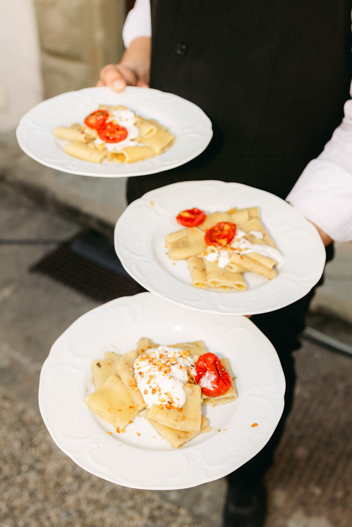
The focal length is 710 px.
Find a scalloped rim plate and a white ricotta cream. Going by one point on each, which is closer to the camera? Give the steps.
Scalloped rim plate: at (140, 438), depth ~ 85.8 cm
White ricotta cream: at (242, 249), depth ~ 100.0 cm
Comparison: 85.8 < 100.0
Closer: scalloped rim plate
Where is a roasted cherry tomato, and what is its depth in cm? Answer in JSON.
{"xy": [212, 375], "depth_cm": 87.9}
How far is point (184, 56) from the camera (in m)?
1.176
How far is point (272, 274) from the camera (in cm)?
97.4
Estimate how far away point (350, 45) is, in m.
1.053
